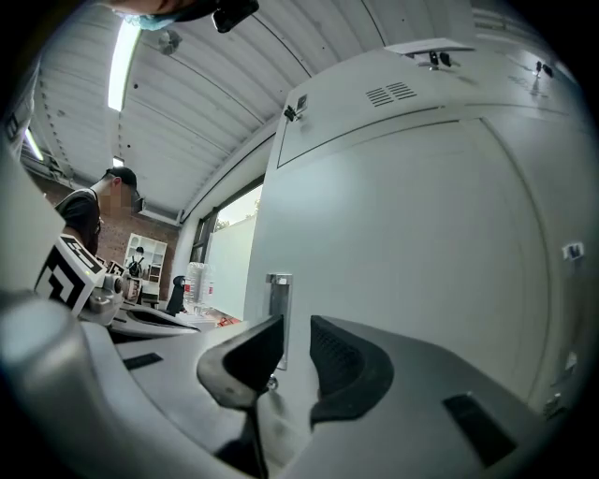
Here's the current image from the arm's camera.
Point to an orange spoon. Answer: Not found
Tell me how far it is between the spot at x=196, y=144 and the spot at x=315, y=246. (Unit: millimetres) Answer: About 2330 mm
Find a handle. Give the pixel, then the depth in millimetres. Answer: x=284, y=297, 142 mm
